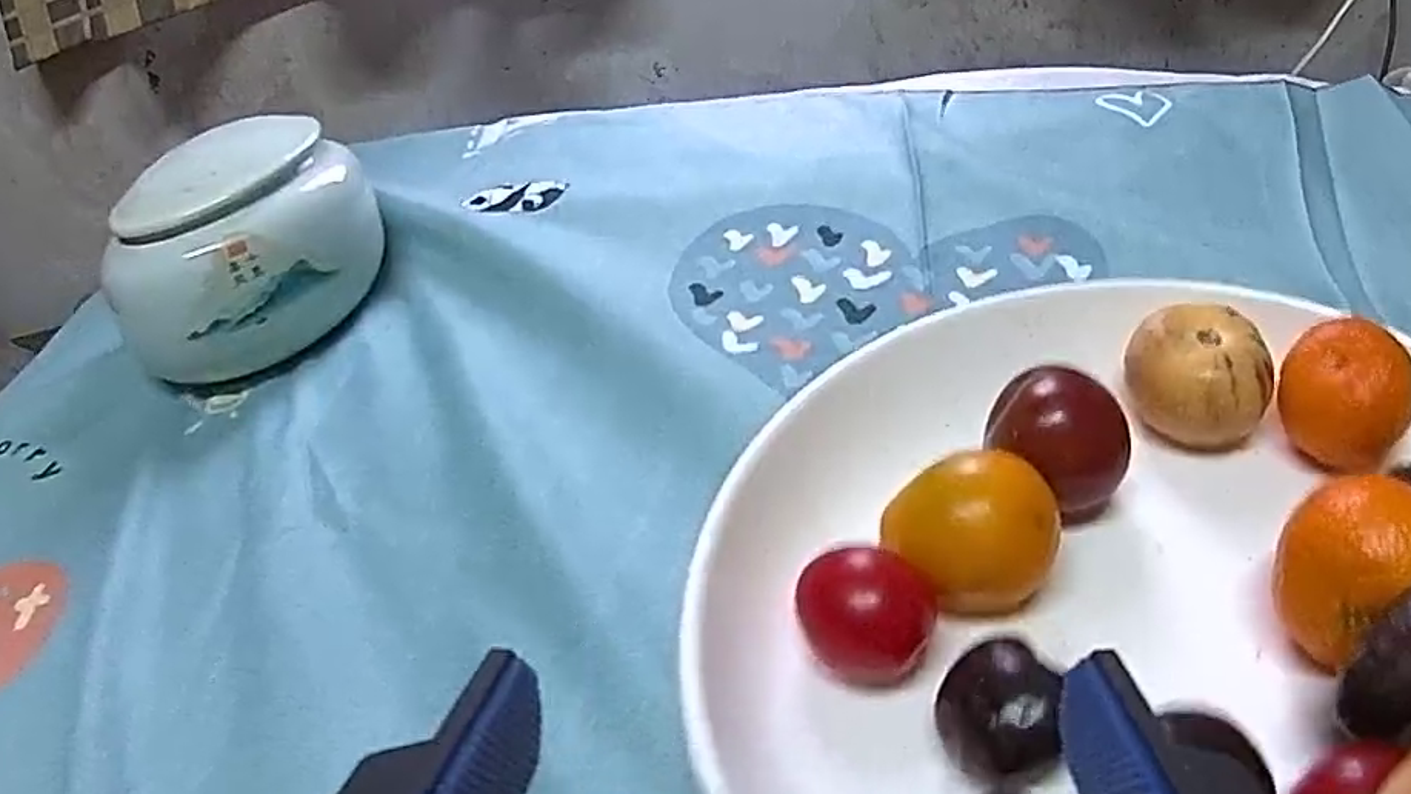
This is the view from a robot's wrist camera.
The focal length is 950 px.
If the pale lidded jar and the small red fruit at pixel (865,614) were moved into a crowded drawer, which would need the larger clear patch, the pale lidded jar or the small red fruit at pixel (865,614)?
the pale lidded jar
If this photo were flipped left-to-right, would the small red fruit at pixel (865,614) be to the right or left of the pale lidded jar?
left
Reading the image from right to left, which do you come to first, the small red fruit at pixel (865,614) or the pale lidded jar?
the small red fruit
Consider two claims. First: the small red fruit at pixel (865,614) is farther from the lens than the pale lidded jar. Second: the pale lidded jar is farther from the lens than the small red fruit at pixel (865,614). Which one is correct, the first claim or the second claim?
the second claim
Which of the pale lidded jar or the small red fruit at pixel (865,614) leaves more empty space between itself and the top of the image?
the small red fruit
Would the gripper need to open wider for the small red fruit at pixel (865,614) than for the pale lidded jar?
no
